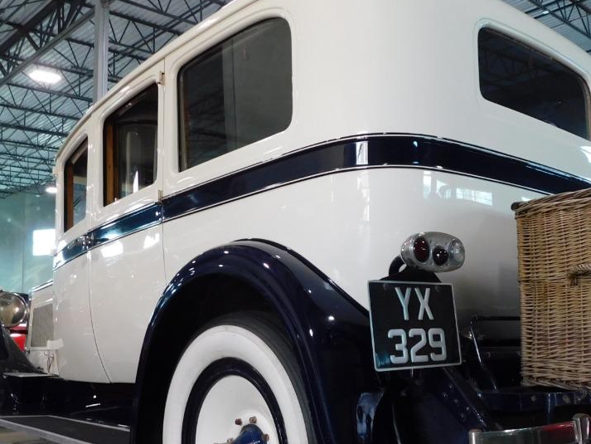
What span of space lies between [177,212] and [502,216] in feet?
4.32

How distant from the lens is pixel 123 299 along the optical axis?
3250mm

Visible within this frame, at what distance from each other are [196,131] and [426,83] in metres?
1.05

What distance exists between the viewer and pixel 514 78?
8.92 ft

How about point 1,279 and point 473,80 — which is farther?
point 1,279

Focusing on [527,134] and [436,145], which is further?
[527,134]

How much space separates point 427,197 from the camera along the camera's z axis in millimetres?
2169

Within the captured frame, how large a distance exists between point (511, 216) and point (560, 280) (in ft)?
1.71

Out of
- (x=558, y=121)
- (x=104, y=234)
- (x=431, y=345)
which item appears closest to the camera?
(x=431, y=345)

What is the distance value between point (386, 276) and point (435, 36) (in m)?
0.87

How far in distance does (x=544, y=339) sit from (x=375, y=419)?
0.59 m

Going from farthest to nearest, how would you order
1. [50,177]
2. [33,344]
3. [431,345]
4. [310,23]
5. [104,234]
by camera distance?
[50,177] > [33,344] > [104,234] > [310,23] > [431,345]

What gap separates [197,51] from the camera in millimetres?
2884

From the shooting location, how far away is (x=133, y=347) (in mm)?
3186

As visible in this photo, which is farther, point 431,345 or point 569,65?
point 569,65

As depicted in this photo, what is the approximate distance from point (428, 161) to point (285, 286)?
0.62 metres

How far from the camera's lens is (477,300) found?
2353 millimetres

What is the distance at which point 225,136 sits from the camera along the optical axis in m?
2.72

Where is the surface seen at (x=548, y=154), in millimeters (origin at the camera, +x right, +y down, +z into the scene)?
(1051, -279, 2751)

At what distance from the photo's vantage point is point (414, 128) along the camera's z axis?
2.20 meters

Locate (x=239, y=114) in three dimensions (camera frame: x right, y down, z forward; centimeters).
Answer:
(-21, -41, 267)

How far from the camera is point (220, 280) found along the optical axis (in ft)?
8.23

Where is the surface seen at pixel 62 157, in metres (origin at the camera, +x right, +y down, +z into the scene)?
(-1.43, -0.39, 4.36)
